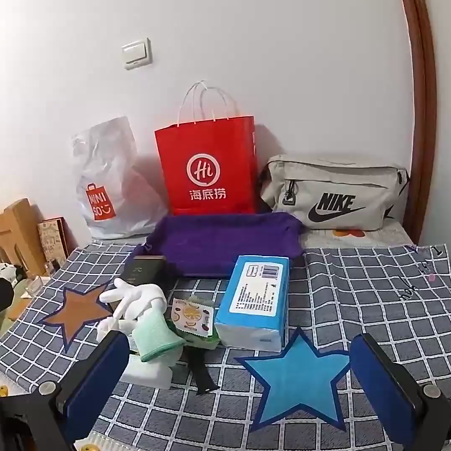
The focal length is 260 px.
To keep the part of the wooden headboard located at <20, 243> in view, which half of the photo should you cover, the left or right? right
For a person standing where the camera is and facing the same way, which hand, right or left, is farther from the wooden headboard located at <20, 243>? right
